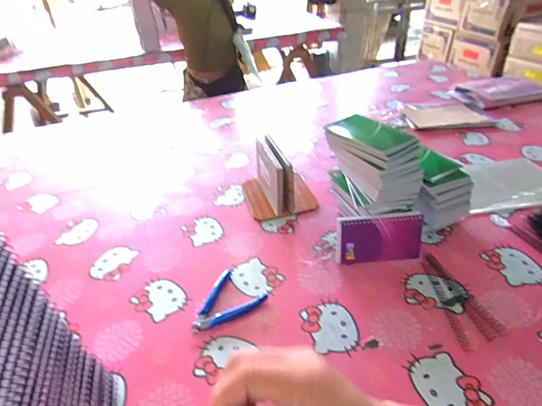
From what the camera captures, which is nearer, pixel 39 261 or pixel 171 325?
pixel 171 325

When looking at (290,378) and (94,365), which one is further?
(94,365)

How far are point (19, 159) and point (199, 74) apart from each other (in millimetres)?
1020

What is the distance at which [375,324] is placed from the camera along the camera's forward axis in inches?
20.22

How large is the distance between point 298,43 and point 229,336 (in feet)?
6.766

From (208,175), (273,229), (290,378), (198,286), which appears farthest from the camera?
(208,175)

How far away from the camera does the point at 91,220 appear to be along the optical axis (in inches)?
28.52

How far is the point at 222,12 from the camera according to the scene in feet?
5.353

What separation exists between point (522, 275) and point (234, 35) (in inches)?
62.96

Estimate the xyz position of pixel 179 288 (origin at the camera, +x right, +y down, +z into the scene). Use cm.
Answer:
(-15.0, 13.9, 57.4)

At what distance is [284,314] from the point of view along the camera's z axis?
20.82 inches

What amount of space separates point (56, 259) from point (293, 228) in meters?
0.444

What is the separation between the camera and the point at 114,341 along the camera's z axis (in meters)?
0.499

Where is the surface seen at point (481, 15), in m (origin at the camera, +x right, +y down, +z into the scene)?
(1.346, -1.203, 2.385)

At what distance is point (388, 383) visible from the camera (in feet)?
1.469

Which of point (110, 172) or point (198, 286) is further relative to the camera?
point (110, 172)

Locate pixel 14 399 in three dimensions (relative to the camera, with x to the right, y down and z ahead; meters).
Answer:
(-0.187, 0.143, 0.250)

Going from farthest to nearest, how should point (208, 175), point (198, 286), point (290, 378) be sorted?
point (208, 175), point (198, 286), point (290, 378)

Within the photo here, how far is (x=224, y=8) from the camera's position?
1.662 m

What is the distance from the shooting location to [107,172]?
0.888 metres

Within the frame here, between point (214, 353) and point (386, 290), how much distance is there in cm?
27.0

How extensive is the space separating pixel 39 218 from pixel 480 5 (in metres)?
2.770

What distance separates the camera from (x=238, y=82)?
75.83 inches
